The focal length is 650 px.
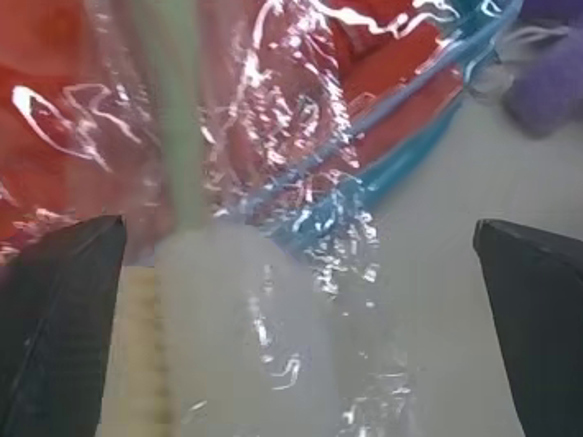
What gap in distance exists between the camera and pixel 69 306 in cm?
7.3

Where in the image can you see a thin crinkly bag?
[276, 434]

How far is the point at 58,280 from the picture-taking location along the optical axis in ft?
0.236

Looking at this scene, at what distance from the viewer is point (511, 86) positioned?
24.6cm

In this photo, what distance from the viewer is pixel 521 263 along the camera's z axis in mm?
88

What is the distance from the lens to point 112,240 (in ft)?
0.306

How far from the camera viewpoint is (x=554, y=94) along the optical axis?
0.247m

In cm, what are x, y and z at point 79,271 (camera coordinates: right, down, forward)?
(-2.5, 0.6, 7.7)

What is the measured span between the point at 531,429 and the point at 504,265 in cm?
2.2

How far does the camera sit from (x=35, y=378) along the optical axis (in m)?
0.063

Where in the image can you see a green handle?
[153, 7]

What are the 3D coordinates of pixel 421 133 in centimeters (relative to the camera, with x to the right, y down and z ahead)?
(4.2, -2.8, 21.3)

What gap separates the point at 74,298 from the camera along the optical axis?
0.075m
